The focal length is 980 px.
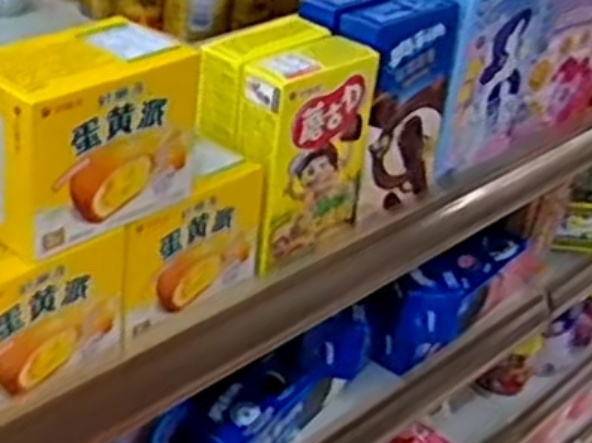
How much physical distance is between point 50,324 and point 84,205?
65mm

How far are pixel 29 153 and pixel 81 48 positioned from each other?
0.233 ft

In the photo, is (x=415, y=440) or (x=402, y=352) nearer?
(x=402, y=352)

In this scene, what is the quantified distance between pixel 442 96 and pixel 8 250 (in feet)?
1.176

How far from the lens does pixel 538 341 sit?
1.203m

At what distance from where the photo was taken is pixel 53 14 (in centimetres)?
106.0

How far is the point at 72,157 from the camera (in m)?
0.458

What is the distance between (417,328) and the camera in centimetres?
84.0

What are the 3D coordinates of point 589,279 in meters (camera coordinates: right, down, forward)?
(0.312, 0.061, 1.091)

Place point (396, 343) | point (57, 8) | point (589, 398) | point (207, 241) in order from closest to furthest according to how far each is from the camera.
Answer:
point (207, 241) → point (396, 343) → point (57, 8) → point (589, 398)

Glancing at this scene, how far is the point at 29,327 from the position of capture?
1.581ft

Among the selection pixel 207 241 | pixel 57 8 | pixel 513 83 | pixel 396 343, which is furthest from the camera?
pixel 57 8

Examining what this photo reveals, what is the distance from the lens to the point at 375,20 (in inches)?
25.10

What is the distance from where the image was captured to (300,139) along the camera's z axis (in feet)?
1.973

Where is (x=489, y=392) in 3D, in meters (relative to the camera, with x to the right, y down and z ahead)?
(0.224, 0.201, 1.188)

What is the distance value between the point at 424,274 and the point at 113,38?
1.333ft

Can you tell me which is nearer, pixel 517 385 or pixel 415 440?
pixel 415 440

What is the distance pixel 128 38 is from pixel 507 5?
1.074 feet

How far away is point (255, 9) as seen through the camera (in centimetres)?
102.6

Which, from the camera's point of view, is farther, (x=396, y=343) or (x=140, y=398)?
(x=396, y=343)

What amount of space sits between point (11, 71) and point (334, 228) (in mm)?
287

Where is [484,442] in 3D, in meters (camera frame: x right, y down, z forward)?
(0.199, 0.235, 1.078)

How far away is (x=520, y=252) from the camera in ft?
3.312
